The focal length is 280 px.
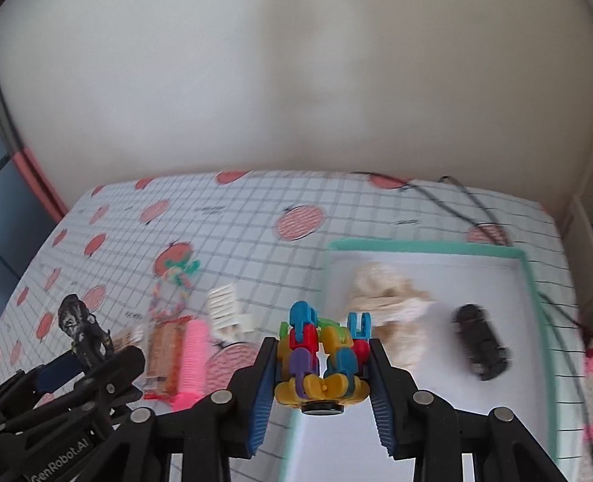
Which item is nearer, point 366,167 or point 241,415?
point 241,415

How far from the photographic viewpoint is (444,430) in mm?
52

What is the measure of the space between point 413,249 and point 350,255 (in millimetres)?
71

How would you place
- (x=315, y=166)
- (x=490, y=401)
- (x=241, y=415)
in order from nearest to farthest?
(x=241, y=415) → (x=490, y=401) → (x=315, y=166)

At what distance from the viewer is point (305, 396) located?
0.083m

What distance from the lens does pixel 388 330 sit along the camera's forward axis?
21.8 centimetres

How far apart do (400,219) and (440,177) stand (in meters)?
0.177

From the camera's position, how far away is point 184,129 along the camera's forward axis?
576 millimetres

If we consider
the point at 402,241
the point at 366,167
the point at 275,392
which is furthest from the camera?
the point at 366,167

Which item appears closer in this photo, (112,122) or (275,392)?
(275,392)

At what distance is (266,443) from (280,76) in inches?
20.30

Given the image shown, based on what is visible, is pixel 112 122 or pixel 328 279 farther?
pixel 112 122

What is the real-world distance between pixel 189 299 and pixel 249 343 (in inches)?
4.44

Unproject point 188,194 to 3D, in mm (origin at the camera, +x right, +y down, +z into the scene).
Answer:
(-216, -97, 518)

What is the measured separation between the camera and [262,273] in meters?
0.335

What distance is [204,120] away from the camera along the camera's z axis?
54.2 centimetres

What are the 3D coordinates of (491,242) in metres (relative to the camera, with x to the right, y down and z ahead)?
(0.244, -0.004, 0.285)

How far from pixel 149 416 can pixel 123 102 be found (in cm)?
78.3

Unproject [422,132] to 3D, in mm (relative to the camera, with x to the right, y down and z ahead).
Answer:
(203, -186, 401)

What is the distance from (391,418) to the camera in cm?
6.4

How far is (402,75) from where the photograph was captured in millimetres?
346

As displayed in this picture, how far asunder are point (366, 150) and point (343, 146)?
42 mm

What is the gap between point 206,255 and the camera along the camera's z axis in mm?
381
